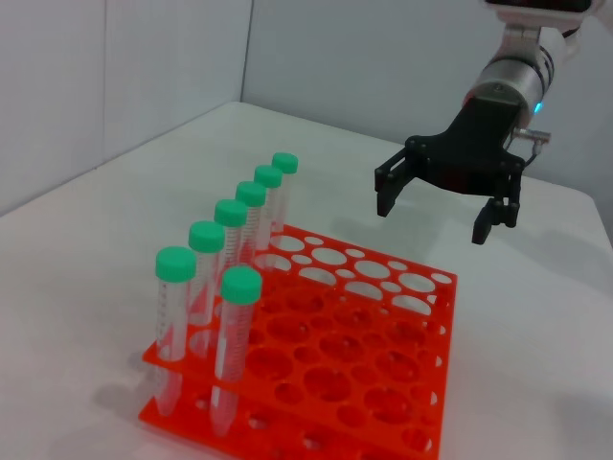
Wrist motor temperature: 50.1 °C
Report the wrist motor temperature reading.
The wrist motor temperature is 50.1 °C.

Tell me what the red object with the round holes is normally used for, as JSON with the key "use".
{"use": "holding tubes upright"}

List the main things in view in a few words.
Capped tubes, red rack, robot gripper, white surface

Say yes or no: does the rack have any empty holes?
Yes, many of its holes are empty.

i need the depth for the rack seen at (288, 331)
Give it in cm.
38.7 cm

